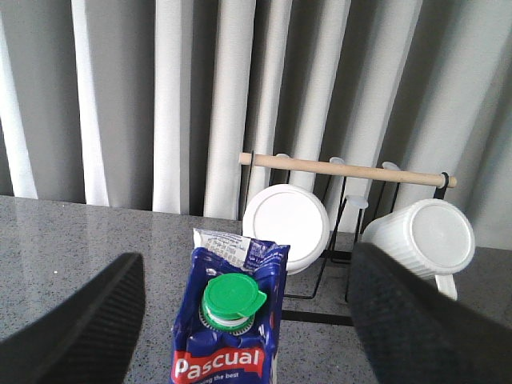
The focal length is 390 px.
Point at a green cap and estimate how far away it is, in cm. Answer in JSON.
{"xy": [232, 298], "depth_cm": 21.8}
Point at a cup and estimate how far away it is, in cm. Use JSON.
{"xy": [427, 235], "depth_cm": 38.7}
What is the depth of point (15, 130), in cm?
57.4
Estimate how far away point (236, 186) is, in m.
0.622
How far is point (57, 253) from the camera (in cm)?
52.8
